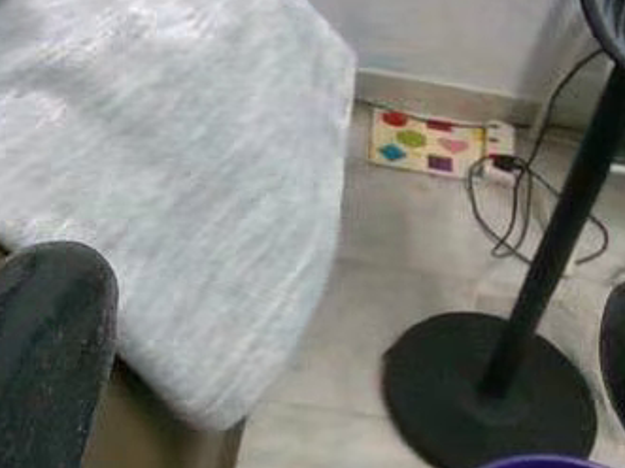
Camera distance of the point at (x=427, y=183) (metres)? 1.341
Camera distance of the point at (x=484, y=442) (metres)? 0.943
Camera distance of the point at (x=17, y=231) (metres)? 0.161
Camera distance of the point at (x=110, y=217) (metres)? 0.182
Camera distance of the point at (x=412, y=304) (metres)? 1.121
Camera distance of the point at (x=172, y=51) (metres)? 0.206
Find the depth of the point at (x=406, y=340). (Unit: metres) 1.048
